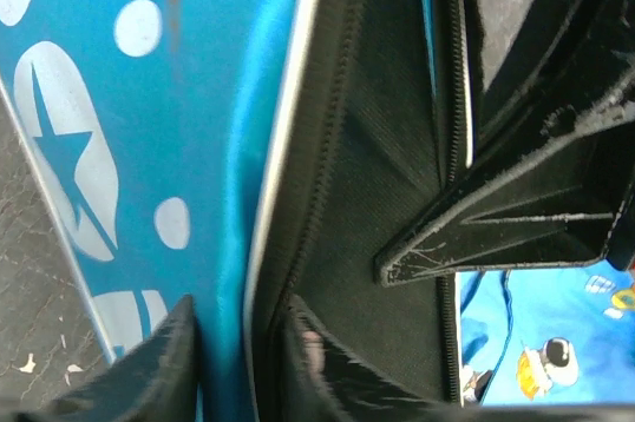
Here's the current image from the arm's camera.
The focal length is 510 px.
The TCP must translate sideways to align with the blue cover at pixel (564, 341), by 26 cm to the right.
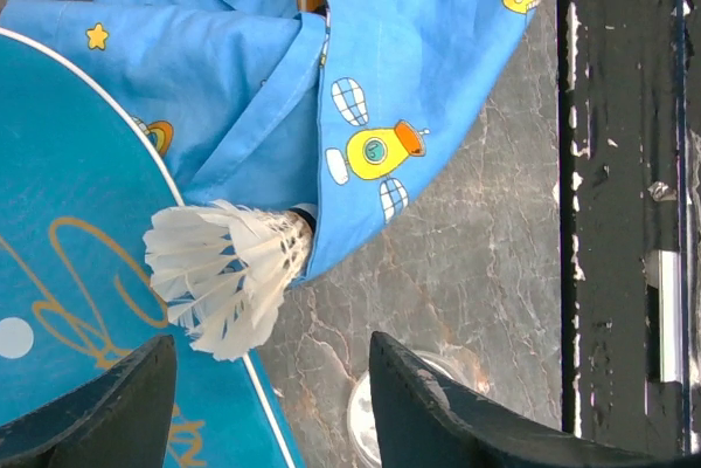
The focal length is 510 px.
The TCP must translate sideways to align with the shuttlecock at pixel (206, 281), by 3 cm to the left.
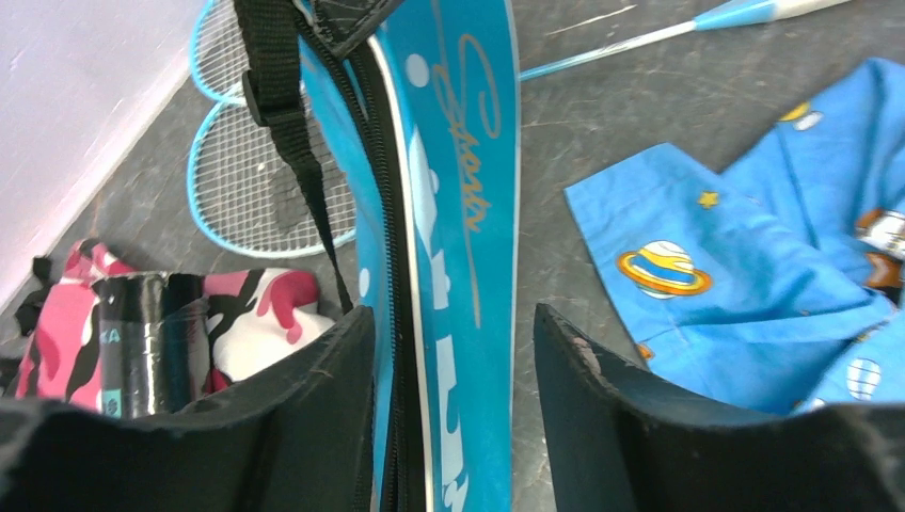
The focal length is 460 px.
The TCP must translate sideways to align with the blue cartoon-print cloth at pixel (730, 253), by 17 cm to the right.
